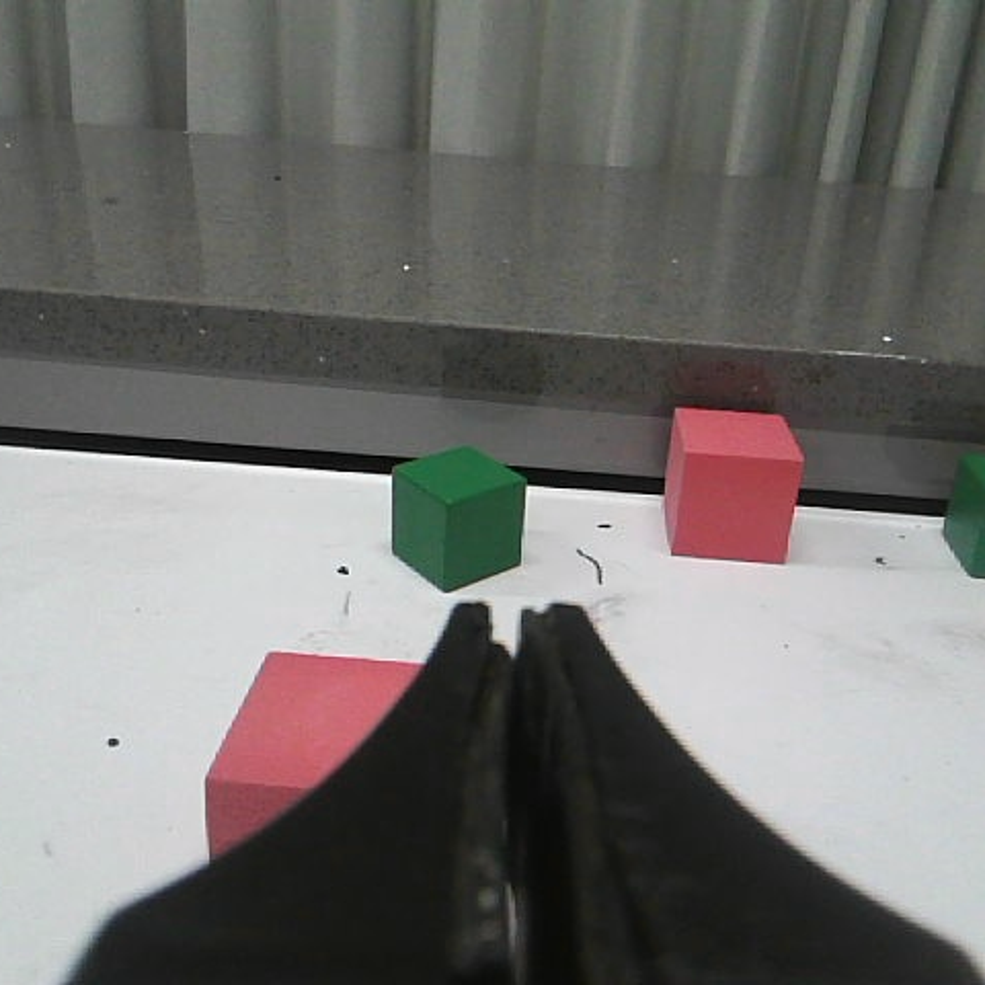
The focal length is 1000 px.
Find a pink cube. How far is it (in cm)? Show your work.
Location: (735, 462)
Edge pixels: (727, 557), (738, 413)
Size in the image = √((738 − 727)² + (557 − 413)²) = 144 px
Physical size ≈ 7.8 cm
Depth = focal length × physical size ÷ size in the image = 1000 × 7.8 ÷ 144 = 54.2 cm
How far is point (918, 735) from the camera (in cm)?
40.5
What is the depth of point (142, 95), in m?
1.141
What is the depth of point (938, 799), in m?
0.373
